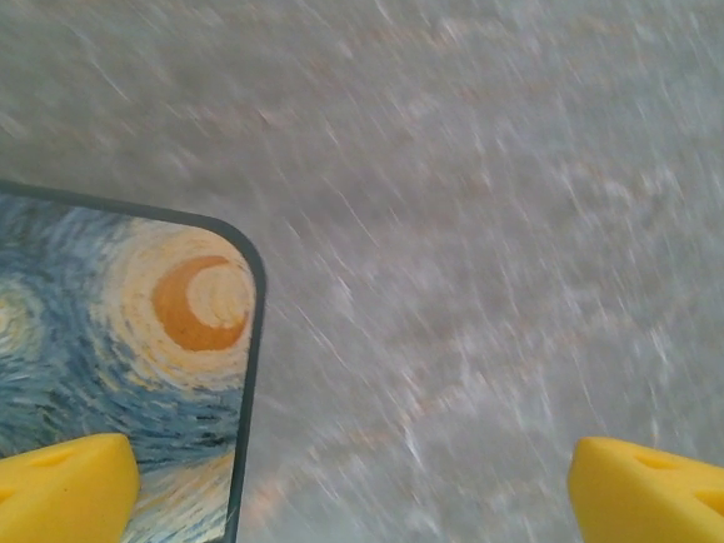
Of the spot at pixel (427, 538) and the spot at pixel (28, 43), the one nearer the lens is the spot at pixel (28, 43).
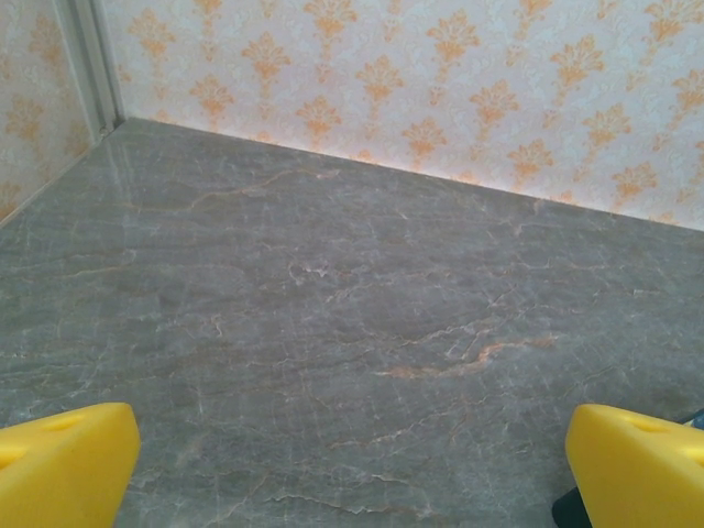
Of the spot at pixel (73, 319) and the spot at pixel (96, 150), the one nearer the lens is the spot at pixel (73, 319).
